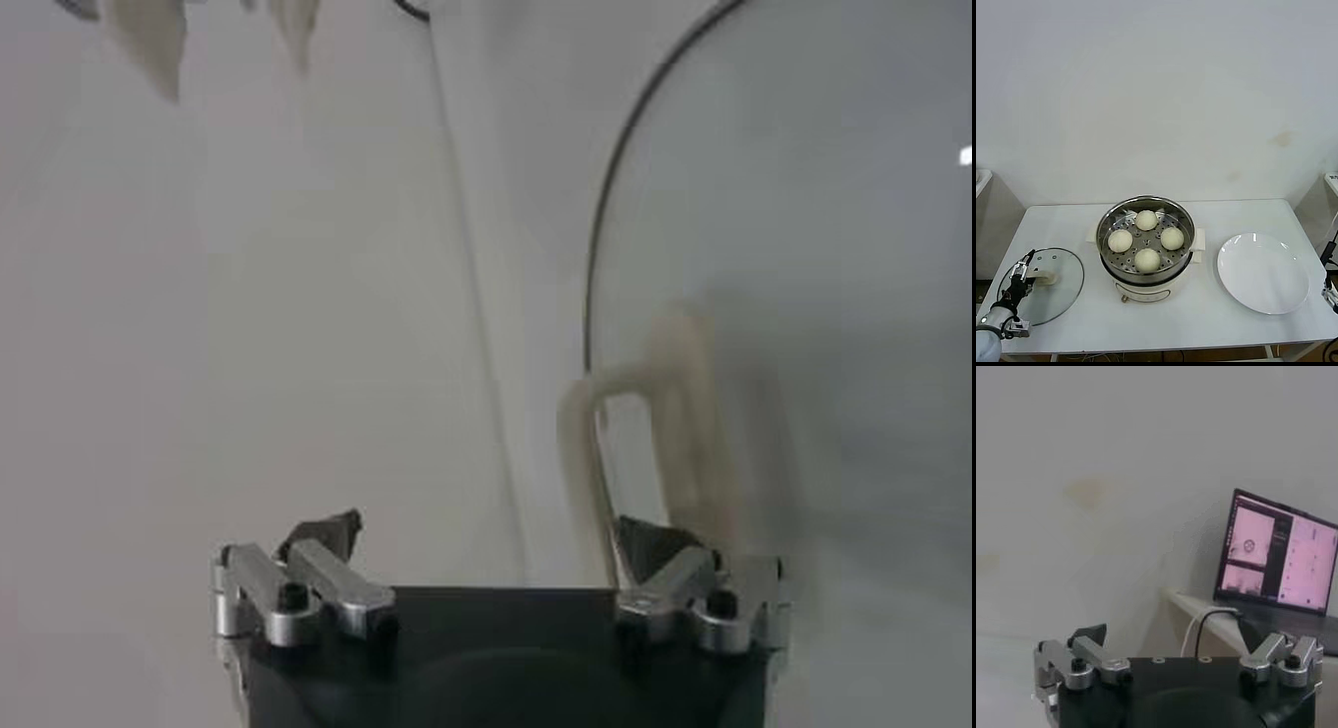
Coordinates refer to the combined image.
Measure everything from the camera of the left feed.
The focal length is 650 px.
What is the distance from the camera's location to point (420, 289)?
58.8 cm

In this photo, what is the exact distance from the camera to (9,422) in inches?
20.51

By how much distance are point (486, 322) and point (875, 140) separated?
424 millimetres

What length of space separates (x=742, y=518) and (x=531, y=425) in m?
0.240

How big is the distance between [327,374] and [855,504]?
0.450 meters

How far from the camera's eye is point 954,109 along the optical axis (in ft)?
0.483

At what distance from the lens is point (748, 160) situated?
212 mm

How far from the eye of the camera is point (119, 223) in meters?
0.545

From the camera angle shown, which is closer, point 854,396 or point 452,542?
point 854,396

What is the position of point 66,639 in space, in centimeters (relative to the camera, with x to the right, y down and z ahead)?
(-34.5, 22.7, 51.8)

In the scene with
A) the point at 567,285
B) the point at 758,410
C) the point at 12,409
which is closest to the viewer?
the point at 758,410

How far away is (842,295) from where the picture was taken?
7.34 inches

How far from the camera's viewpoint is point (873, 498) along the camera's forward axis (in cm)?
18.9

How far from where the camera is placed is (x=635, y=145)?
10.88 inches

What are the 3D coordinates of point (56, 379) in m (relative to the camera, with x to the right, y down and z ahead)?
(-0.360, 0.012, 0.529)

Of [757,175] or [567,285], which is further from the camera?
[567,285]

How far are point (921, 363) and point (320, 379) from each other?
476 millimetres
